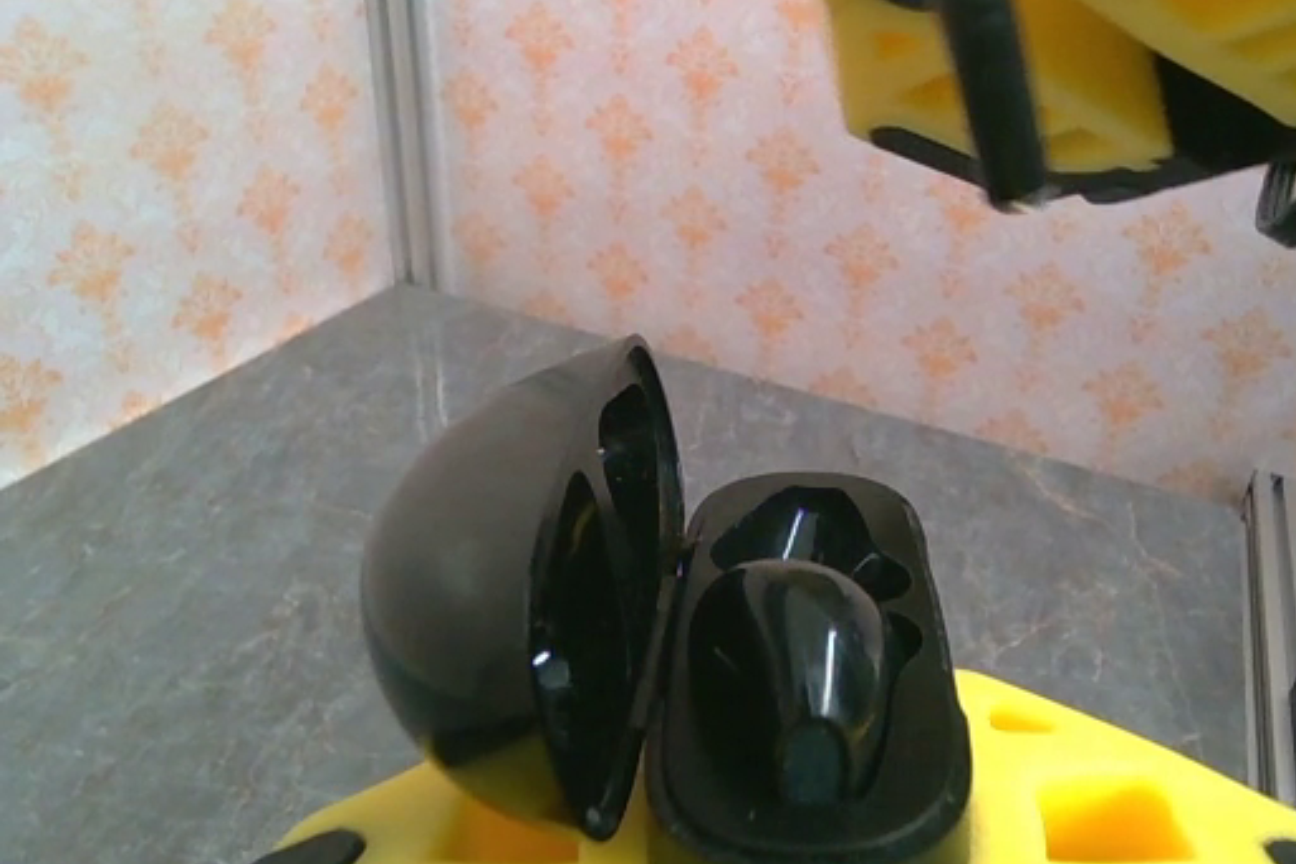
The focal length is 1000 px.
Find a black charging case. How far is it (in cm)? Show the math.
Pixel: (559, 627)
Edge pixels: (405, 478), (964, 809)
Span in pixels = sqrt((964 - 405)**2 + (809 - 478)**2) = 650 px
True span ~ 4.1 cm
Depth = focal length * true span / span in pixels = 1000 * 4.1 / 650 = 6.3 cm
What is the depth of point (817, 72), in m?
0.714
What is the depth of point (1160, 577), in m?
0.607
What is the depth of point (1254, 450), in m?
0.717
